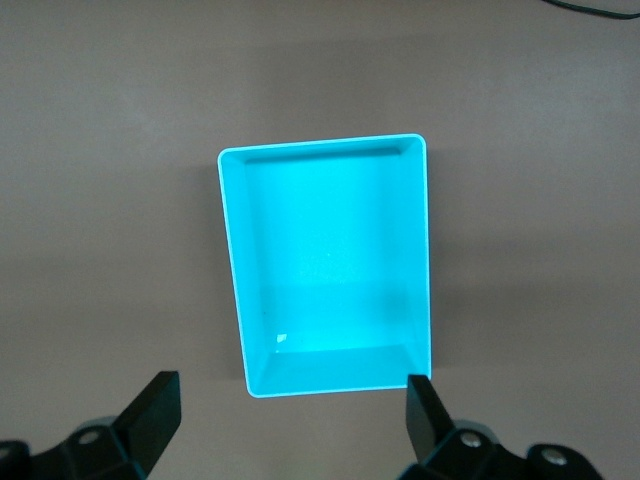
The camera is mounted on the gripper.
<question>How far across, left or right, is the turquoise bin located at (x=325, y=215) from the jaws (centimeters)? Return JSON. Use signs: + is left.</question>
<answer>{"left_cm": -1.9}</answer>
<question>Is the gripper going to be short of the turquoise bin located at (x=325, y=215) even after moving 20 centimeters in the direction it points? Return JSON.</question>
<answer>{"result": true}</answer>
